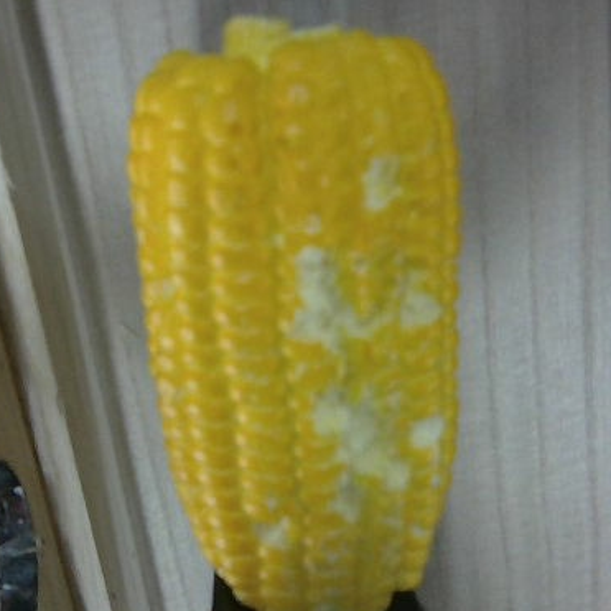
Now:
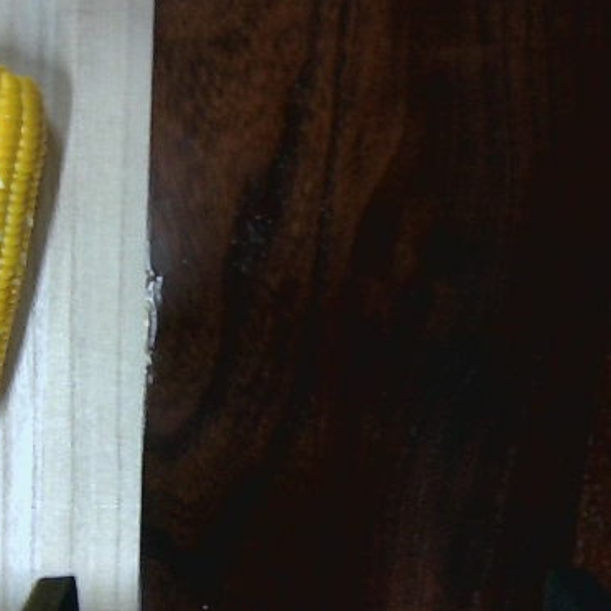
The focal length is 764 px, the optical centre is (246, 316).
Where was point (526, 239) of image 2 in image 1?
out of view
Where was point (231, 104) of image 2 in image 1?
out of view
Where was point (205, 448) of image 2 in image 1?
out of view
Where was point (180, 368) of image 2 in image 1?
out of view
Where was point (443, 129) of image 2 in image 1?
out of view
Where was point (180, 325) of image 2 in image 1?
out of view
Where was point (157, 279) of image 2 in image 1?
out of view
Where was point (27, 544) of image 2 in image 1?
out of view
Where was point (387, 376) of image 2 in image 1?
out of view
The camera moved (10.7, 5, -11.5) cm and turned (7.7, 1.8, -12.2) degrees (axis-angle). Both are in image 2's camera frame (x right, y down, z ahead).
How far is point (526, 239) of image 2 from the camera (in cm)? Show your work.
Same point in image 1: out of view, so can't triangulate
Estimated depth: about 23.6 cm
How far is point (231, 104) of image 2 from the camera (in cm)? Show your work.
Same point in image 1: out of view, so can't triangulate
Estimated depth: about 22.4 cm
